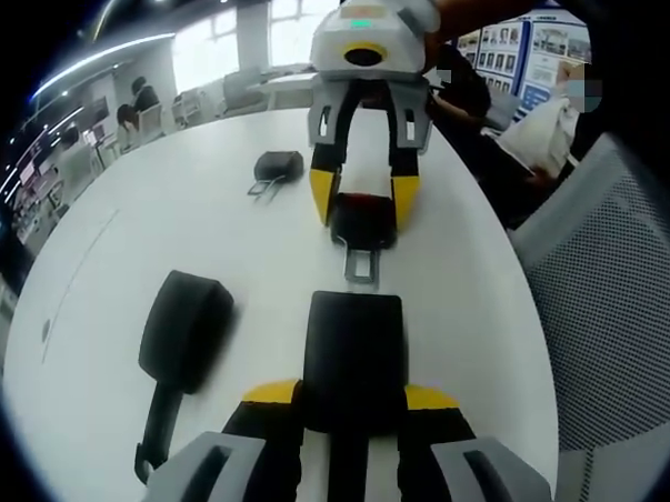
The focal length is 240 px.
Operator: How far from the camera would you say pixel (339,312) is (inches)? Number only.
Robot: 4.3
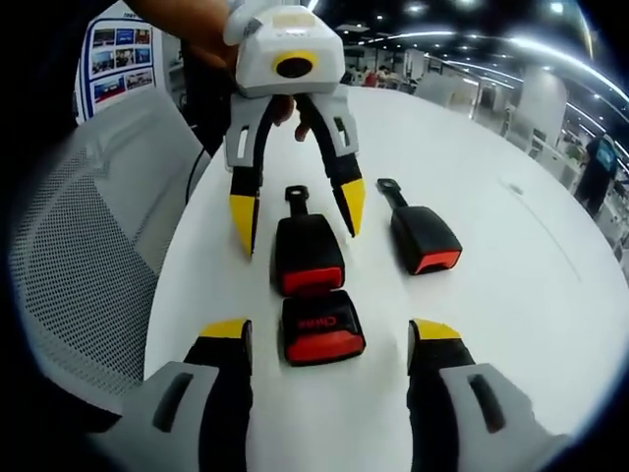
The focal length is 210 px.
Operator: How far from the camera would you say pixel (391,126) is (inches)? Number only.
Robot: 20.7
